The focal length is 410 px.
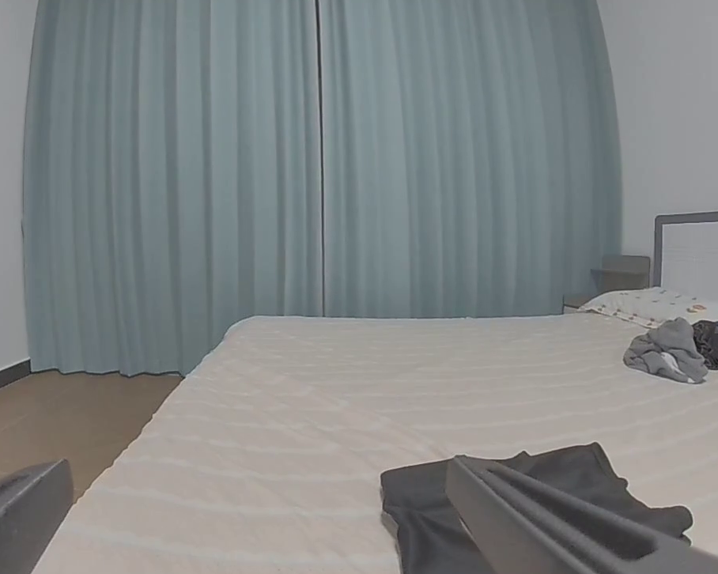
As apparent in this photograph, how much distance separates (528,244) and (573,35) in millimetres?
1240

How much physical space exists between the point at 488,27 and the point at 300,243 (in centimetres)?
152.3

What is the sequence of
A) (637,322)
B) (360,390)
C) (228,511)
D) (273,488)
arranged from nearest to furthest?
(228,511)
(273,488)
(360,390)
(637,322)

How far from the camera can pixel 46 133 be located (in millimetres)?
1681

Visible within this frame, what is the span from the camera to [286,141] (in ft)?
6.072

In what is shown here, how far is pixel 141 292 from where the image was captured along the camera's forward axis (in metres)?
1.843

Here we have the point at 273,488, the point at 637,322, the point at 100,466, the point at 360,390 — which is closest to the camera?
the point at 273,488

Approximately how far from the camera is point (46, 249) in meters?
1.739

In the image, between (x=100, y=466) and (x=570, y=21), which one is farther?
(x=570, y=21)

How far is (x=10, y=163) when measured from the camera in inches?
61.40

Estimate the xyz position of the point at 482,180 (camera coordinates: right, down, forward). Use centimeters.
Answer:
(62.1, -51.4, 200.2)

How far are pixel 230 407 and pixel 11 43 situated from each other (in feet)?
7.468

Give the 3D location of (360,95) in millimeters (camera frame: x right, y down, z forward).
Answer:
(36, -919, 1877)

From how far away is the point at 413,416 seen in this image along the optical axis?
0.705 metres

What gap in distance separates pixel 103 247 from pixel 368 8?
183.8cm

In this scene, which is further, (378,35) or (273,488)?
(378,35)

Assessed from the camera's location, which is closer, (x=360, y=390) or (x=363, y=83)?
(x=360, y=390)

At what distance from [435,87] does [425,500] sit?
195.1 cm

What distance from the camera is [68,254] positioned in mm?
1762

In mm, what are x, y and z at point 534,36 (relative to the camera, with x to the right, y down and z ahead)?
(1009, -1320, 1985)

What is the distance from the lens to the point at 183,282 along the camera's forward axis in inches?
73.03

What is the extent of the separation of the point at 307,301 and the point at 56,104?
5.670 ft

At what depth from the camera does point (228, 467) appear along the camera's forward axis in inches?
19.29
